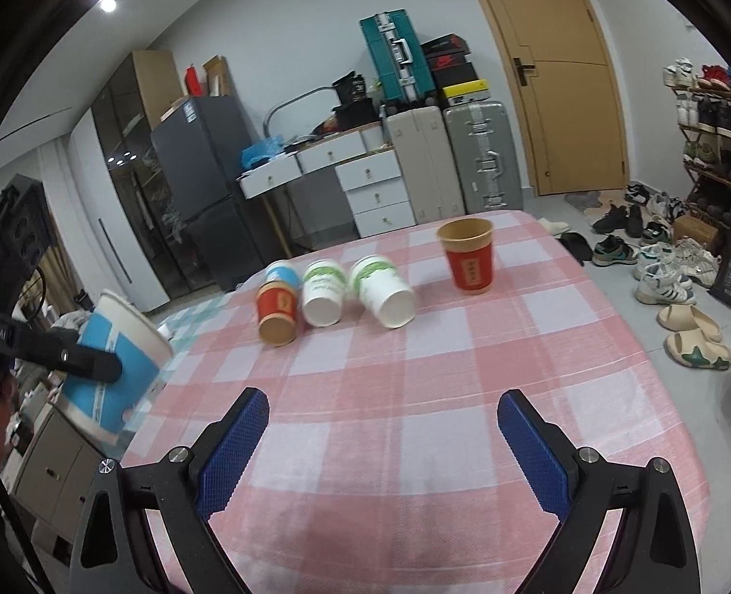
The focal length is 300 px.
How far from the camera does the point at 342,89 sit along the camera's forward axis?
136.6cm

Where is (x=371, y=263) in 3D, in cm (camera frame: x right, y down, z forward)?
(0.8, -4.3, 38.2)

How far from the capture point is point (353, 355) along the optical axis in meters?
0.348

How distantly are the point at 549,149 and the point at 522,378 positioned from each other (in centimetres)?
222.5

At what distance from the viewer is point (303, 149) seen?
155.5 cm

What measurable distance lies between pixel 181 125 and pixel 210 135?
0.873ft

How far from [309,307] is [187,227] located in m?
2.034

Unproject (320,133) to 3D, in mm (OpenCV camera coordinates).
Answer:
(-299, -1058, 1680)

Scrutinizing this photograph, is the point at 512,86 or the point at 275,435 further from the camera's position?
the point at 512,86

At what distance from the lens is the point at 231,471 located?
0.248 ft

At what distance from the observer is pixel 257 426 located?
101mm

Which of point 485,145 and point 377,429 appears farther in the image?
point 485,145

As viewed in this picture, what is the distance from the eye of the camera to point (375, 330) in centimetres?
37.5

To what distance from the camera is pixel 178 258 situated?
221.8 centimetres

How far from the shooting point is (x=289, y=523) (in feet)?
0.609

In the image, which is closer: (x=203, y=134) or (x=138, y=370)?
(x=138, y=370)

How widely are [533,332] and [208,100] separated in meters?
2.258

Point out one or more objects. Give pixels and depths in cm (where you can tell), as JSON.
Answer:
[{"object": "ceiling lamp", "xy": [107, 3]}, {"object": "counter", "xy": [465, 366], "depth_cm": 27.3}]
